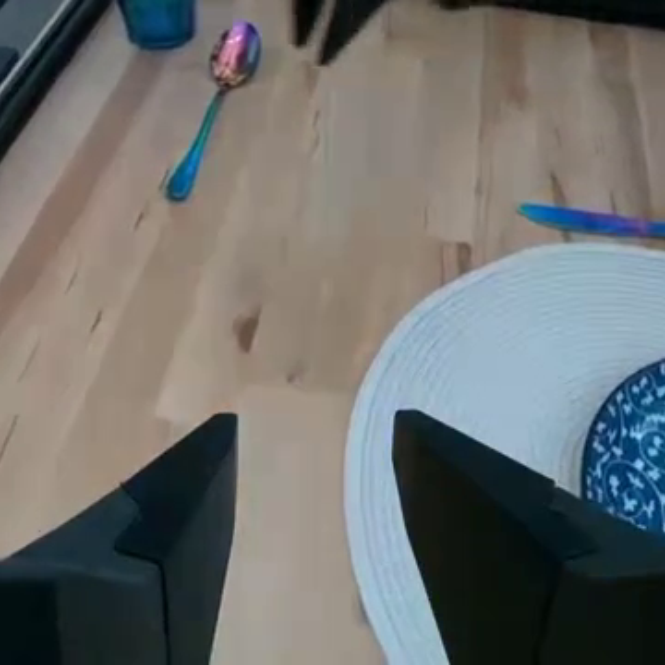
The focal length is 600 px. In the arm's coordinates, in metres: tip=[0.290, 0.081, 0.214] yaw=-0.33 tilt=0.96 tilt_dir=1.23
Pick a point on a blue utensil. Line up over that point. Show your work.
Blue utensil: at (564, 218)
Going straight down, the gripper lands at: (279, 636)
Offset right in the image ≈ 0.211 m
Offset up in the image ≈ 0.275 m
Image right, in the arm's axes = (cos(yaw), sin(yaw)) = (cos(-0.33), sin(-0.33)) = (0.946, -0.324)
Image up, in the arm's axes = (-sin(yaw), cos(yaw)) = (0.324, 0.946)
Move = offset right × image right + offset up × image up = 0.211 × (0.946, -0.324) + 0.275 × (0.324, 0.946) = (0.289, 0.192) m
Target = tip + move = (0.290, 0.081) + (0.289, 0.192) = (0.579, 0.273) m
Distance to move = √(0.289² + 0.192²) = 0.347 m
Lined up already (within 0.02 m)? 0.347 ≥ 0.02, so no
